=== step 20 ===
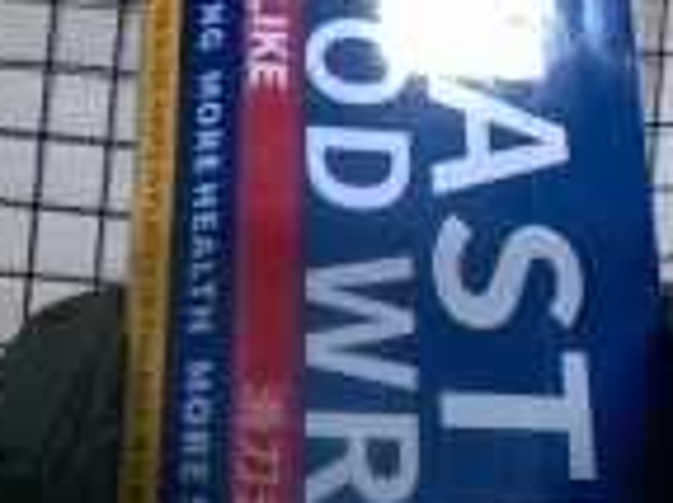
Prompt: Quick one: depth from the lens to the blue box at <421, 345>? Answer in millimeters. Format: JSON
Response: {"answer_mm": 77}

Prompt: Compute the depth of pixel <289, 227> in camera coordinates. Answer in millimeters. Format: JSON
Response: {"answer_mm": 78}

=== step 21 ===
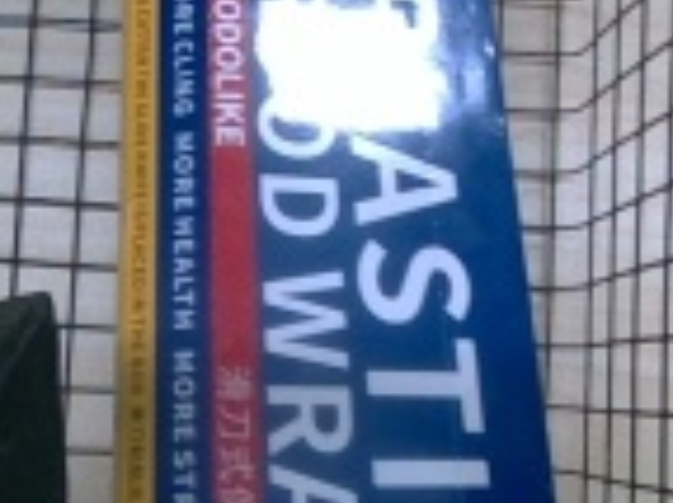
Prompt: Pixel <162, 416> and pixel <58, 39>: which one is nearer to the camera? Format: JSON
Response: {"answer": "pixel <162, 416>"}

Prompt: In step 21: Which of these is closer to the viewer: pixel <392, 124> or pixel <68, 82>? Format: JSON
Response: {"answer": "pixel <392, 124>"}

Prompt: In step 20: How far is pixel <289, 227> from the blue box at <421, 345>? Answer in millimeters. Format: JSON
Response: {"answer_mm": 13}

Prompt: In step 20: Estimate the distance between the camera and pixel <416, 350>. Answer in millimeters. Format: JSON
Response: {"answer_mm": 77}

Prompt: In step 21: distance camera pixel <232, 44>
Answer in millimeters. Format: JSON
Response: {"answer_mm": 131}

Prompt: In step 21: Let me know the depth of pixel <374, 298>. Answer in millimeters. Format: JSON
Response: {"answer_mm": 121}

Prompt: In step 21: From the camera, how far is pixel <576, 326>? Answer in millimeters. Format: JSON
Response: {"answer_mm": 227}

